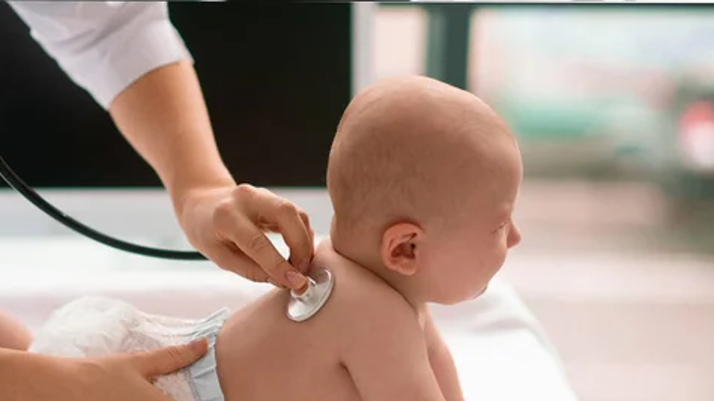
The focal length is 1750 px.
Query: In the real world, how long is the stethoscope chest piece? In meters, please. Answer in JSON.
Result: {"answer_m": 0.04}
